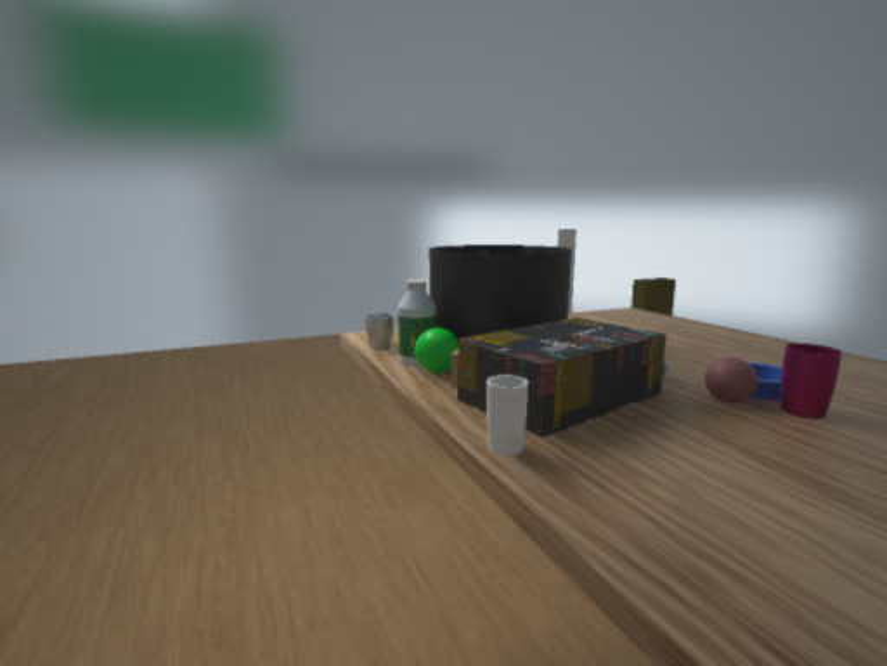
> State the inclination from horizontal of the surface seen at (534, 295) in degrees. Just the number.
90
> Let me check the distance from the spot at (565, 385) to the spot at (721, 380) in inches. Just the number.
9
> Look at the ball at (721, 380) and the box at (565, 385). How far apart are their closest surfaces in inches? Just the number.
2
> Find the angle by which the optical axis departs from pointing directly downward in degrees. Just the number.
77
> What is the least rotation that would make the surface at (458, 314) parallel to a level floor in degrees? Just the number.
90
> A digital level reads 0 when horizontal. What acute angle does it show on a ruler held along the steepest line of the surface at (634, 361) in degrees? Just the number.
90
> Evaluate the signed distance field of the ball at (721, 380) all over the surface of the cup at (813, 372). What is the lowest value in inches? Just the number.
1
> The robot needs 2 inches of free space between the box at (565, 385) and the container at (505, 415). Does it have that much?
No
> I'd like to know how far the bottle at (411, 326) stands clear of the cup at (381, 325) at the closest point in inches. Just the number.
2
